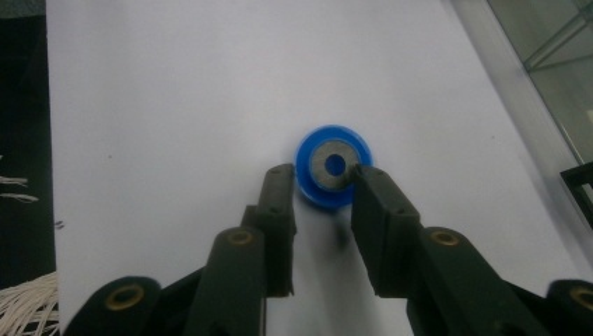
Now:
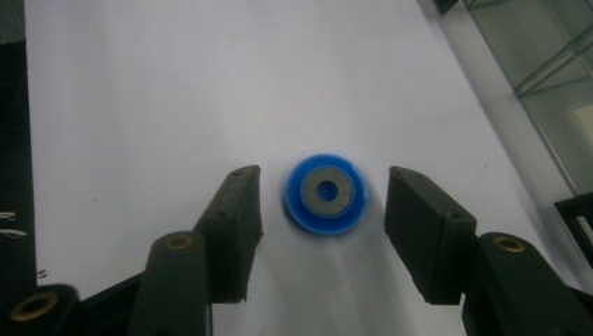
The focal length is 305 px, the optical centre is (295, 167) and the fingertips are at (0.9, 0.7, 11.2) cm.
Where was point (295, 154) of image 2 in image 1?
[305, 125]
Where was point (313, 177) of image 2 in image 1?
[321, 151]
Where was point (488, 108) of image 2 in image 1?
[497, 82]
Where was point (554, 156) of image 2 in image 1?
[561, 128]
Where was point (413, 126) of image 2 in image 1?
[422, 98]
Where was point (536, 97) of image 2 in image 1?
[544, 72]
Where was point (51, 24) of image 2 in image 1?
out of view
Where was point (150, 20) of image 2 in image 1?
out of view
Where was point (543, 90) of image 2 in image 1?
[552, 65]
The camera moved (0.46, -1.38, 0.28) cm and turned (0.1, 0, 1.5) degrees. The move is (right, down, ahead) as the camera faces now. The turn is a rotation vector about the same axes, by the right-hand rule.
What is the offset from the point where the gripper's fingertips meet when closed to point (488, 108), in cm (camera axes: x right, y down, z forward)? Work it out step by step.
Match in image 1: (497, 82)
Lens distortion: small
With the camera's turn undone = (497, 82) rotated by (-0.1, 0, -1.5) degrees = (495, 77)
Shift in y = 77 − 108 = -31 px
Pixels from centre = 77 − 167 = -90 px
Depth = (focal length × move down − pixels from centre × move ahead) / shift = (305 × (-1.38) − (-90) × 0.28) / (-31) = (-420.9 − (-25.2)) / (-31) = -395.7 / (-31) = 12.8 cm
Right of the camera = (x − centre x) × depth / focal length = (488 − 295) × 12.8 / 305 = 8.1 cm
Down from the camera = (y − centre y) × depth / focal length = (108 − 167) × 12.8 / 305 = -2.5 cm
Offset = (right, down, depth) − fingertips = (8.1, -2.5, 12.8) − (0.9, 0.7, 11.2) = (7.2, -3.2, 1.6) cm
Between the fingers? no
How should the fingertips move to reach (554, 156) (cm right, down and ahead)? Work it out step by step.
Match in image 1: (561, 128)
Lens distortion: small
With the camera's turn undone = (561, 128) rotated by (-0.1, 0, -1.5) degrees = (560, 122)
Shift in y = 122 − 156 = -34 px
Pixels from centre = 122 − 167 = -45 px
Depth = (focal length × move down − pixels from centre × move ahead) / shift = (305 × (-1.38) − (-45) × 0.28) / (-34) = (-420.9 − (-12.6)) / (-34) = -408.3 / (-34) = 12.0 cm
Right of the camera = (x − centre x) × depth / focal length = (554 − 295) × 12.0 / 305 = 10.2 cm
Down from the camera = (y − centre y) × depth / focal length = (156 − 167) × 12.0 / 305 = -0.4 cm
Offset = (right, down, depth) − fingertips = (10.2, -0.4, 12.0) − (0.9, 0.7, 11.2) = (9.3, -1.1, 0.8) cm
Between the fingers? no
